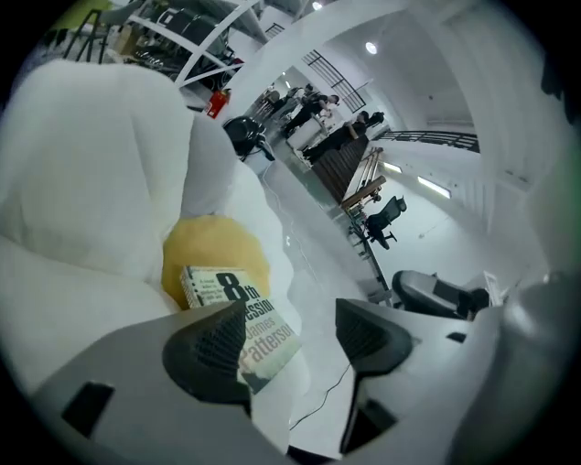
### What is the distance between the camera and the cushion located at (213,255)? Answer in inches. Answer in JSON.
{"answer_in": 15.7}

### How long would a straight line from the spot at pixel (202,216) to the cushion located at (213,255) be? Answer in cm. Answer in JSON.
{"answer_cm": 15.1}

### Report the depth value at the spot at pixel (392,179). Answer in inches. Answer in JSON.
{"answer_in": 169.3}

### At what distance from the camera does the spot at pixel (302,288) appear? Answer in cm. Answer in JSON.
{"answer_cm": 105.0}

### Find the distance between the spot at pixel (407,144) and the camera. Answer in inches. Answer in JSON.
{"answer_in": 122.6}

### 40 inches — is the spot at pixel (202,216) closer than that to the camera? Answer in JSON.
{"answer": true}

